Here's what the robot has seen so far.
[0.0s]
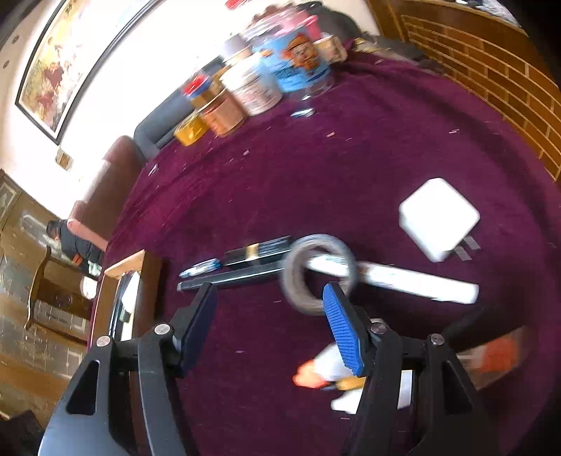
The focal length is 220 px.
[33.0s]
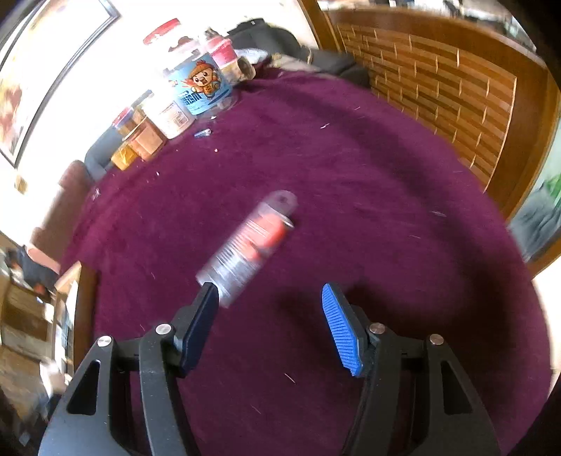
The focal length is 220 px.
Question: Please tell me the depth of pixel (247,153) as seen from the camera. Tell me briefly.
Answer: 25.8 cm from the camera.

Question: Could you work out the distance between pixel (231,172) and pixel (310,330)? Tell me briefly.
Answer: roughly 19.5 cm

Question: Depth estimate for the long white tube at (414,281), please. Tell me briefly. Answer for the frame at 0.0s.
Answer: About 12.0 cm from the camera.

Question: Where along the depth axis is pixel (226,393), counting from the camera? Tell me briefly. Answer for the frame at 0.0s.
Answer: Depth: 15.7 cm.

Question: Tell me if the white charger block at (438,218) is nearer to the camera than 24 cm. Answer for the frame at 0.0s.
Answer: Yes

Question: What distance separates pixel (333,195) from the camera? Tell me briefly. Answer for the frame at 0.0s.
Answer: Estimated at 20.5 cm.

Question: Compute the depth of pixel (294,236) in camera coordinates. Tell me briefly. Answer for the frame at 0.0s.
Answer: Around 20.7 cm.

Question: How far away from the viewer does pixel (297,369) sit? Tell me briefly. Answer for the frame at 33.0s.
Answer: Roughly 11.9 cm from the viewpoint.

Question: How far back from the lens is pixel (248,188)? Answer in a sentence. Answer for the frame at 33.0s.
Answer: I'd say 22.4 cm.

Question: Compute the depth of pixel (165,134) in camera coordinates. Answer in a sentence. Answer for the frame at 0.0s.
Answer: The camera is 136.0 cm from pixel (165,134).

